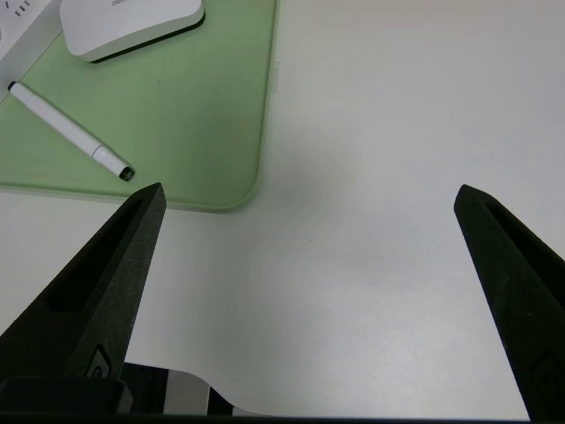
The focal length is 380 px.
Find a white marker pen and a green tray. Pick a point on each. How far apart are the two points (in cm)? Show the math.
White marker pen: pixel (64, 125), depth ≈ 35.0 cm
Green tray: pixel (169, 100), depth ≈ 35.5 cm
Offset in the image plane ≈ 9.8 cm
Depth offset = 35.5 − 35.0 = 0.5 cm
Straight-line distance = √(offset in the image plane² + depth offset²) = √(9.8² + 0.5²) = 9.8 cm
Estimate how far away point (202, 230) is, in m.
0.341
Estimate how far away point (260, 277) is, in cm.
33.0
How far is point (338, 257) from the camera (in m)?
0.324
